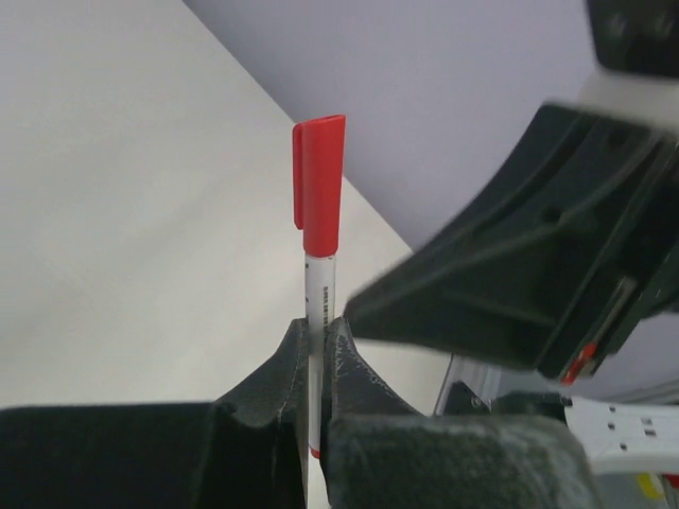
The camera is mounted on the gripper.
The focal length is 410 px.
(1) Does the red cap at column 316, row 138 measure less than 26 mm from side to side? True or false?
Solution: True
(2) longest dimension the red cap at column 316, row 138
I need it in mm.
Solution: 39 mm
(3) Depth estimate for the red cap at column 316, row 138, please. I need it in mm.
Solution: 105 mm
